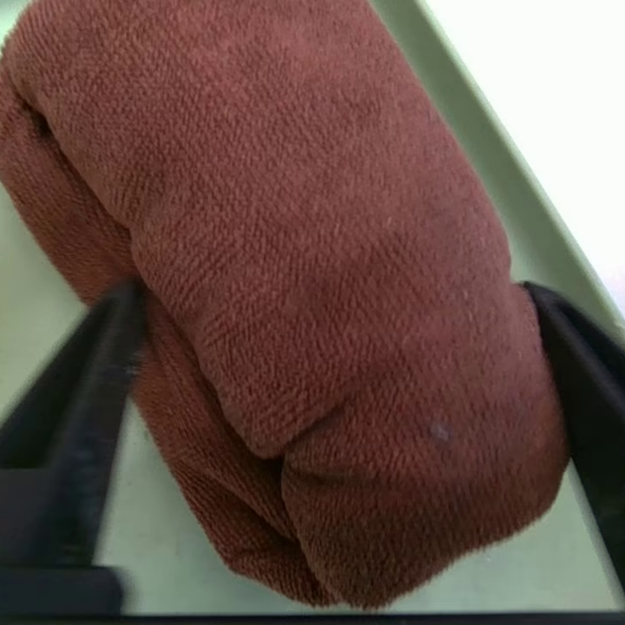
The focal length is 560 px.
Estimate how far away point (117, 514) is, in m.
0.136
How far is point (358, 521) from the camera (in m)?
0.093
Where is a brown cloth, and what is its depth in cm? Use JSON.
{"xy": [230, 163], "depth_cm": 8.8}
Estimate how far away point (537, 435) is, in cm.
9.1
